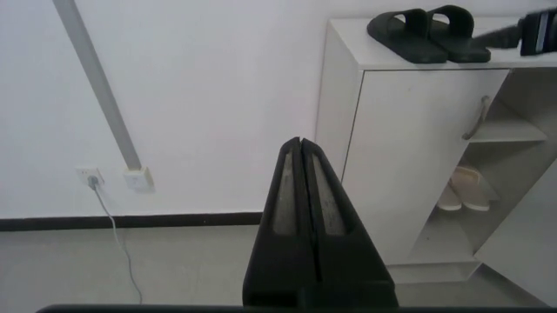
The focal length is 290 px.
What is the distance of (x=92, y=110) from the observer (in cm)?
73.7

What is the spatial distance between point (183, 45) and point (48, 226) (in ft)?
2.804

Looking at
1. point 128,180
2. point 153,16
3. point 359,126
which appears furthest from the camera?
point 128,180

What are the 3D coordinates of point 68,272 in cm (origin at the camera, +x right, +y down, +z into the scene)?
(-67.9, 36.8, 91.9)

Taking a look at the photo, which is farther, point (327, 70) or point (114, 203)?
point (114, 203)

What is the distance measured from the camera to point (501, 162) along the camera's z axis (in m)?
0.730

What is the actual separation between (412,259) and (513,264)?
25.7 cm

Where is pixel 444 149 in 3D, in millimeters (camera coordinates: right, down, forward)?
(327, -22, 541)

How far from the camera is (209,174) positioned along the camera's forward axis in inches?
35.30

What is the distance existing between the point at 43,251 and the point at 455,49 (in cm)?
129.2

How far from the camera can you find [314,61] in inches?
27.24

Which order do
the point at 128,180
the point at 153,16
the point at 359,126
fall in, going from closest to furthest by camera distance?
the point at 359,126 < the point at 153,16 < the point at 128,180

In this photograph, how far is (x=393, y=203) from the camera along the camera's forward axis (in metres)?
0.640

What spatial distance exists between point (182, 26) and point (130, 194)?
0.578 meters

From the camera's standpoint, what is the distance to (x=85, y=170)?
85.8 cm

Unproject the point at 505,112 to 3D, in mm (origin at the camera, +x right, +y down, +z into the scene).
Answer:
(583, -122, 703)

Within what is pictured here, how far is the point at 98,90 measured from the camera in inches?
27.10

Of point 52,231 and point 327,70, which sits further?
point 52,231

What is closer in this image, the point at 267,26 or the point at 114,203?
the point at 267,26

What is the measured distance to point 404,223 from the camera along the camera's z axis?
2.278 ft

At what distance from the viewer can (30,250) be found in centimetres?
96.5

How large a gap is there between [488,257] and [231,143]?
817mm

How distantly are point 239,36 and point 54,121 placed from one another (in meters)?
0.551
